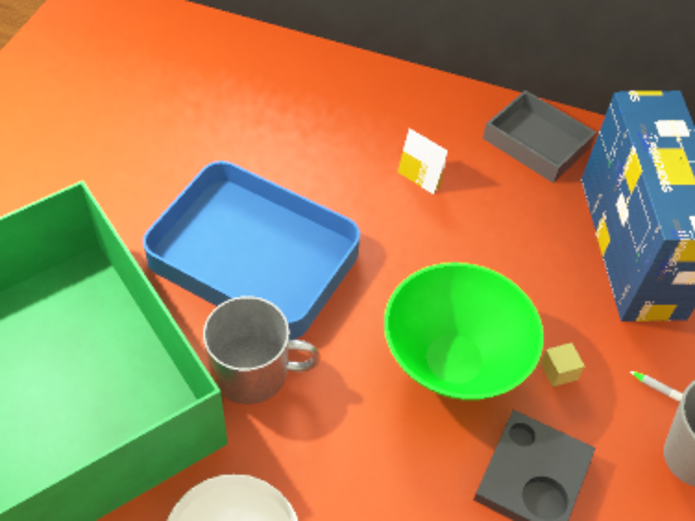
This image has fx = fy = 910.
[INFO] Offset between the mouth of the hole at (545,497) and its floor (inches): 0.6
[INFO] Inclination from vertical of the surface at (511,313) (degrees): 33
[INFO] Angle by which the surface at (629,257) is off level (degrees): 90
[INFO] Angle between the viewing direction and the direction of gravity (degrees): 36
